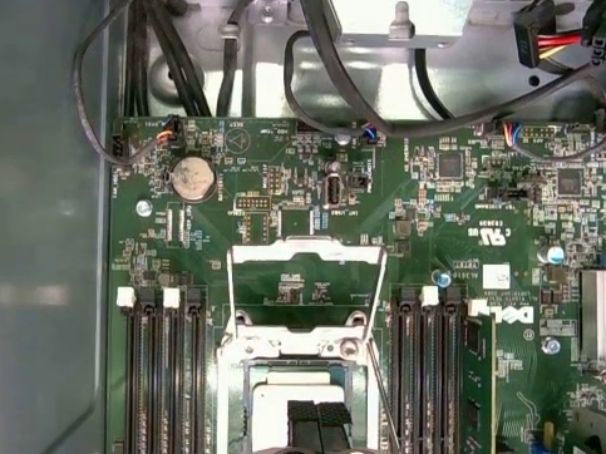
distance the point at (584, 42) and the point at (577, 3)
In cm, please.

around 11.4 cm

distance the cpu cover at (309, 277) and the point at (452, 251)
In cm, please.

around 7.0 cm

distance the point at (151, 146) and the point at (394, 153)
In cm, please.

around 11.4 cm

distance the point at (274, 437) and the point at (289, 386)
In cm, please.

around 2.3 cm

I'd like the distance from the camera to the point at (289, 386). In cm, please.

around 22.8 cm

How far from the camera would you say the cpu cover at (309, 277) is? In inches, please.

around 9.3 in

